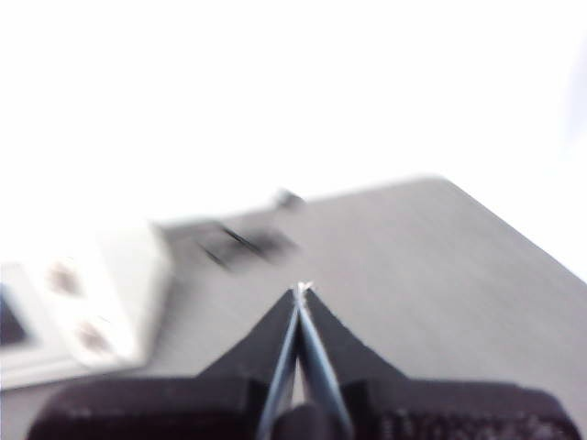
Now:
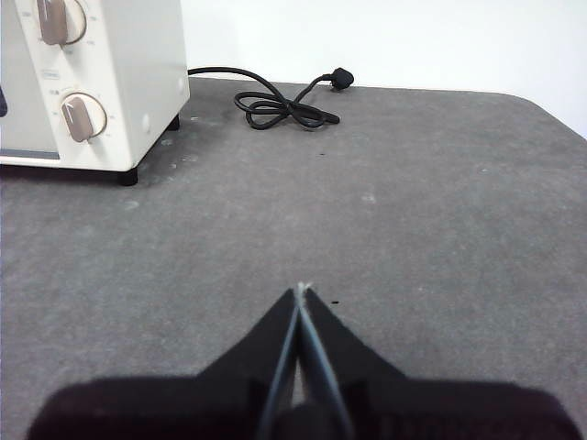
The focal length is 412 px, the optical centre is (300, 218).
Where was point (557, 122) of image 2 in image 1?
[472, 201]
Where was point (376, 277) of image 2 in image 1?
hidden
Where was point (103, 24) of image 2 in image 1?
[100, 271]
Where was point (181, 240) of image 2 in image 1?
hidden
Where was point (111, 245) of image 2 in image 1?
hidden
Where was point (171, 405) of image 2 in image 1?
on the gripper
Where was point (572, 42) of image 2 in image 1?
[468, 132]
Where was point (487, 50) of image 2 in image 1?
[402, 153]
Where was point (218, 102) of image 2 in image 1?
[191, 248]
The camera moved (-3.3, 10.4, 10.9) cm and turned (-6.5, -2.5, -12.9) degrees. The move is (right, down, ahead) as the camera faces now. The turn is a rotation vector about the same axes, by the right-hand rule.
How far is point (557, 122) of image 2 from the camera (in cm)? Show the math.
Match in image 1: (472, 201)
Lens distortion: small
Without the rotation = (472, 201) rotated by (6.5, 2.5, 12.9) degrees = (499, 195)
Disparity in y = 195 - 122 = 73 px
Pixels from centre = 195 - 218 = -23 px
Depth = (focal length × move down - pixels from centre × move ahead) / disparity = (412 × 10.4 - (-23) × 10.9) / 73 = (4284.8 - (-250.7)) / 73 = 4535.5 / 73 = 62.1 cm
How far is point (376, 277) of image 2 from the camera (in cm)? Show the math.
Match in image 1: hidden, so can't triangulate
Depth by eye ≈ 31.5 cm
